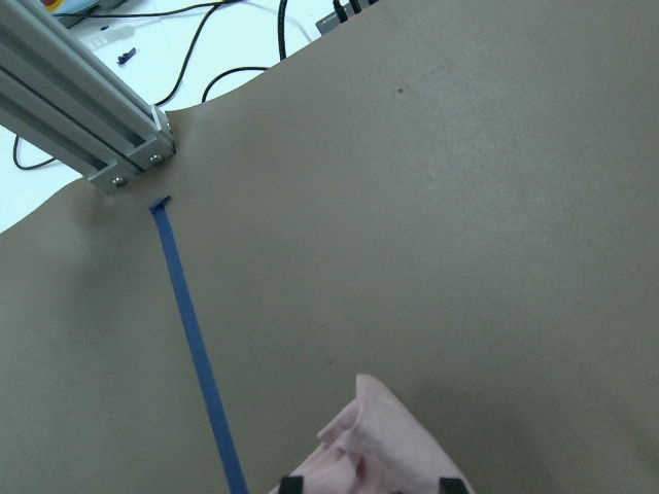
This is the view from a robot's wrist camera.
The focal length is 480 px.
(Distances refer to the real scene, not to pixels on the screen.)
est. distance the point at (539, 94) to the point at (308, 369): 21.1 centimetres
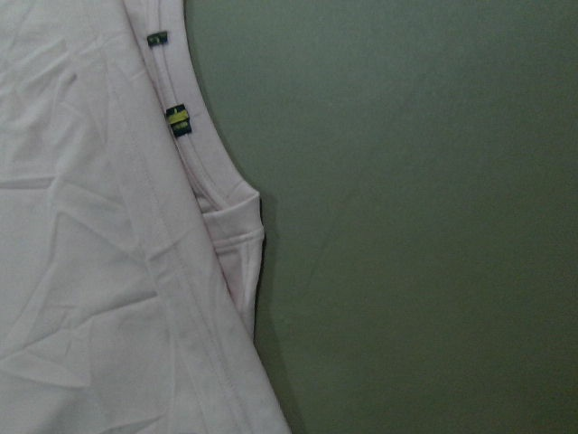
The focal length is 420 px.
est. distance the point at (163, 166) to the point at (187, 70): 5.7 centimetres
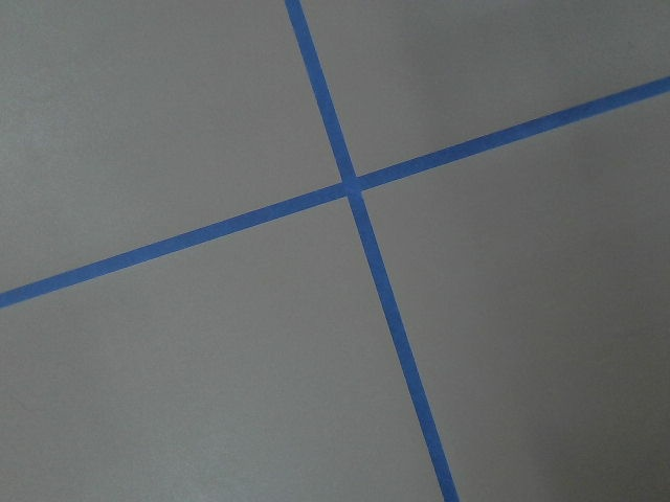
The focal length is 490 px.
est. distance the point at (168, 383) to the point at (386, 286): 16.7 centimetres
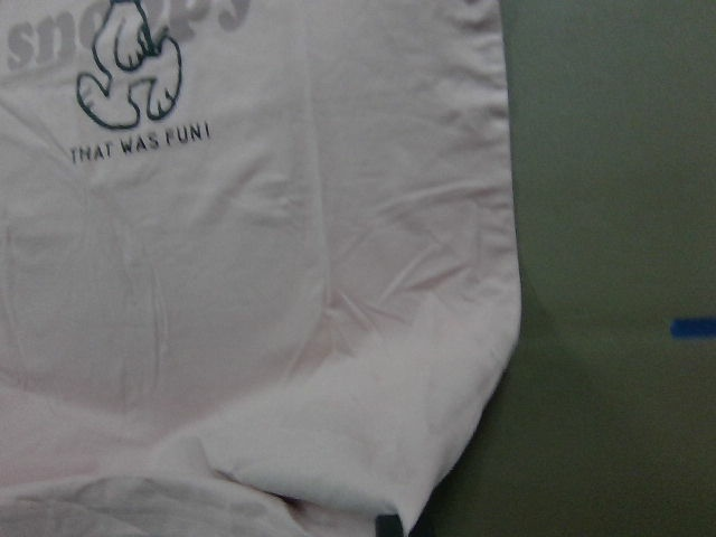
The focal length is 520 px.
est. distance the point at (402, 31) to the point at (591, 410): 24.3 centimetres
